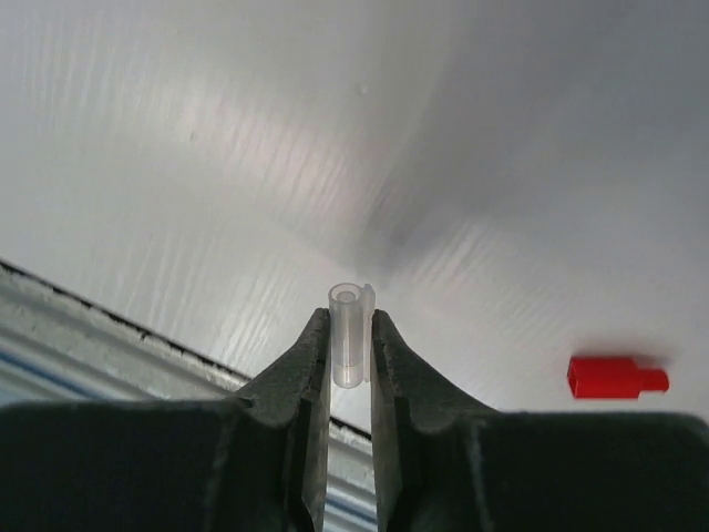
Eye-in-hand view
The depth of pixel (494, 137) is 13.5 cm.
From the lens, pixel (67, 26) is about 13.7 cm away.
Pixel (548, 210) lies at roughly 14.4 cm from the camera.
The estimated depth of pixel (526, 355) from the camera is 17.7 cm.
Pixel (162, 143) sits 15.2 cm from the camera.
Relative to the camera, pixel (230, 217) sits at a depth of 16.4 cm.
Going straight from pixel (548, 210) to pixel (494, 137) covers 3.1 cm.
